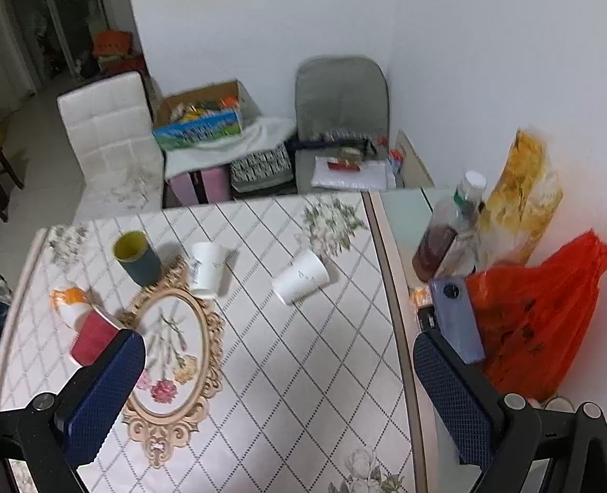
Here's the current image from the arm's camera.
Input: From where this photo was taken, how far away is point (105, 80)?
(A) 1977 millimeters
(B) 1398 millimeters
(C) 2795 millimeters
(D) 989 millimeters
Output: D
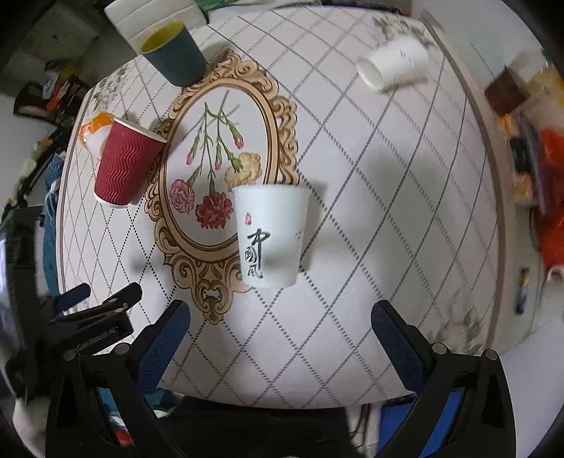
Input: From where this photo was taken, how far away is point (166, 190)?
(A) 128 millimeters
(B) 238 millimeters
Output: B
